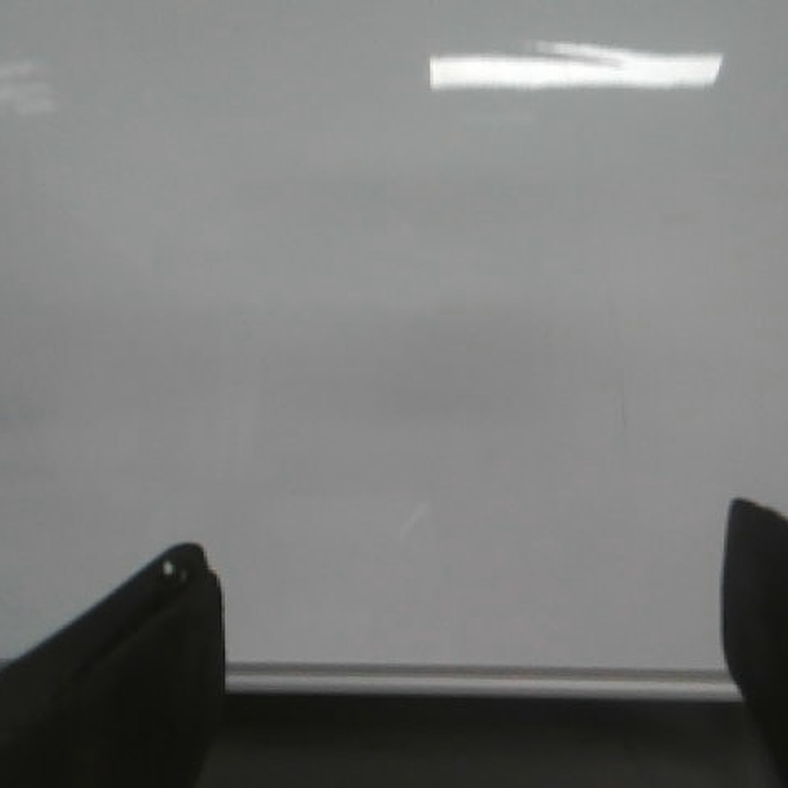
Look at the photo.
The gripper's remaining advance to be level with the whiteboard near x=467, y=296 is 27 cm.
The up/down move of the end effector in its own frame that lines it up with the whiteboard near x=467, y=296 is 3 cm down.
